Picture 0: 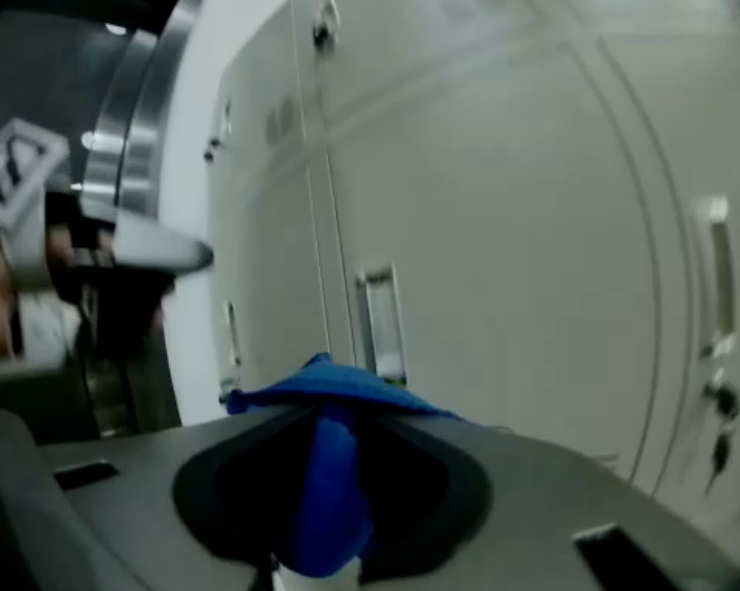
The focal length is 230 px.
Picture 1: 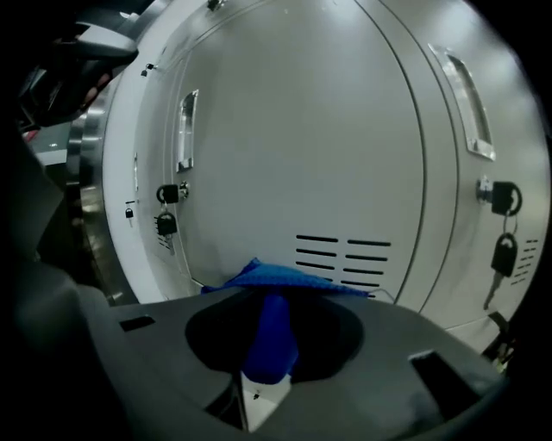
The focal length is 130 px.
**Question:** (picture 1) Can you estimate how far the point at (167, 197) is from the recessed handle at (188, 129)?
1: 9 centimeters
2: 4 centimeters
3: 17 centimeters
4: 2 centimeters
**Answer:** 1

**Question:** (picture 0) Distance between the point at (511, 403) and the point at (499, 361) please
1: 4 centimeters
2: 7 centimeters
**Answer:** 1

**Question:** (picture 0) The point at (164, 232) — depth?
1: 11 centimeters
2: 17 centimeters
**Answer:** 1

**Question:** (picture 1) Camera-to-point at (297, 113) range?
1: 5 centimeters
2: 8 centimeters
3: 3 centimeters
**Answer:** 2

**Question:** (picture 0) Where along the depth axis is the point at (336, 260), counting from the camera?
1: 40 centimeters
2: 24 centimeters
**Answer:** 2

